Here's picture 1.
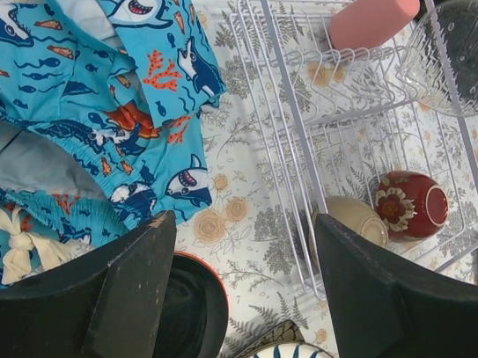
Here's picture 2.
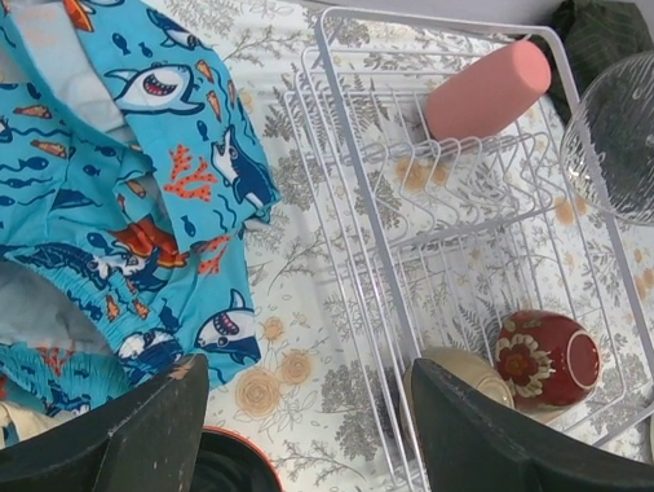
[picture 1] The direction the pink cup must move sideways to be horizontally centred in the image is left.
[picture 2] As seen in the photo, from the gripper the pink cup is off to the right.
